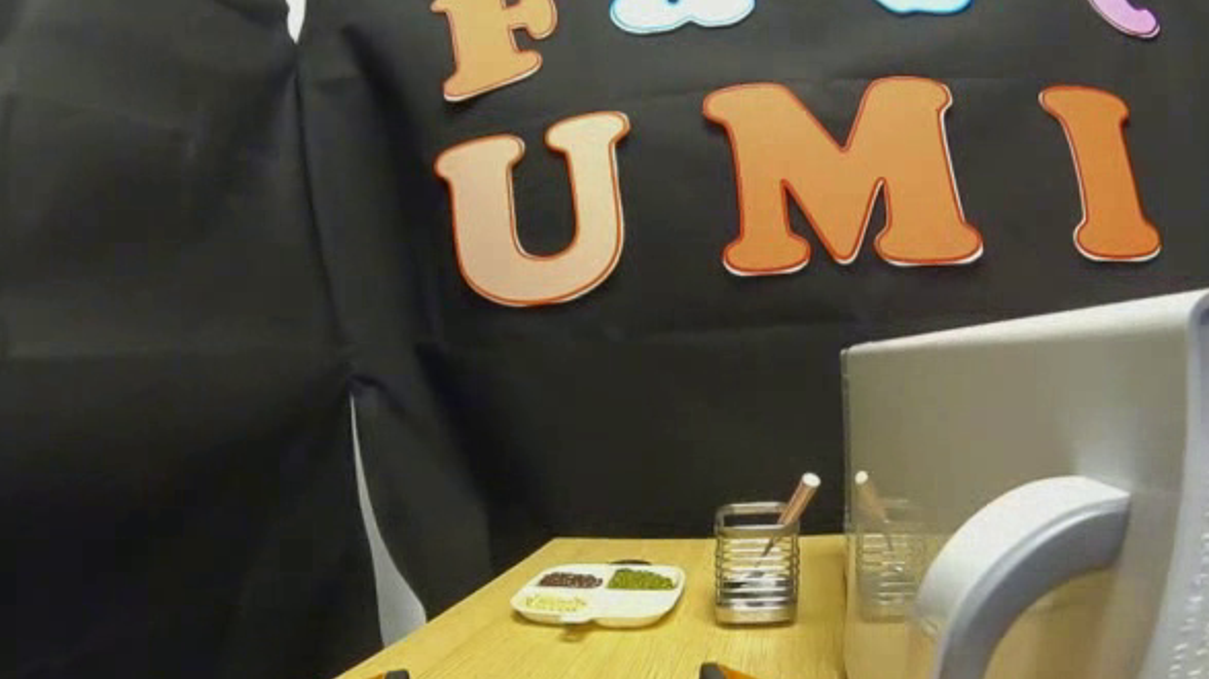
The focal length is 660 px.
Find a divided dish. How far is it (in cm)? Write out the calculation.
Location: (601, 593)
Edge pixels: (515, 595), (681, 595)
Apparent size = 681 - 515 = 166 px
Actual size: about 16.8 cm
Distance from the camera = focal length * actual size / apparent size = 660 * 16.8 / 166 = 66.8 cm
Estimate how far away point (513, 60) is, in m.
0.96
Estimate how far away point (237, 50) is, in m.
0.93
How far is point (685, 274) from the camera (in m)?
0.90
